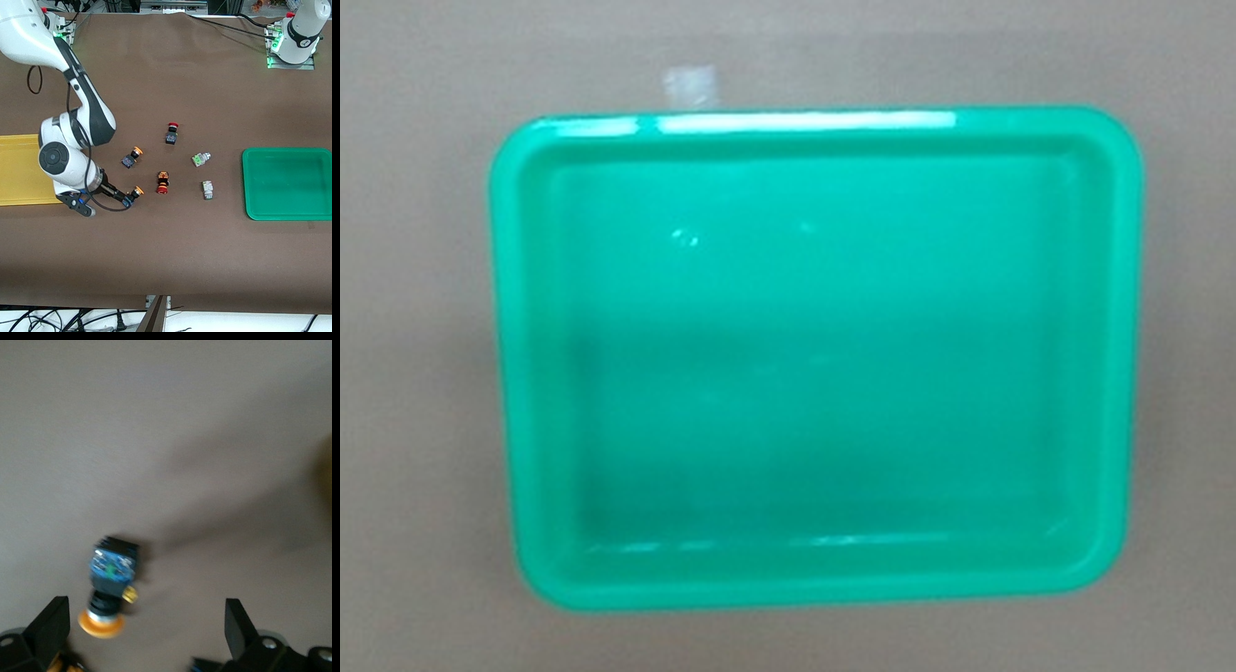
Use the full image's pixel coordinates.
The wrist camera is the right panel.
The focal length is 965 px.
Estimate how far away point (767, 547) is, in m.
0.546
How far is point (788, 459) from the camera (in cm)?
53.9
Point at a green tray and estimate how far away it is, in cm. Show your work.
Pixel: (822, 356)
Endpoints: (499, 365), (1135, 353)
Size in the image = √((1135 − 499)² + (365 − 353)²) = 636 px
Physical size ≈ 33.1 cm
Depth = focal length × physical size / size in the image = 965 × 33.1 / 636 = 50.2 cm
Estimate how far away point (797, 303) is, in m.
0.523
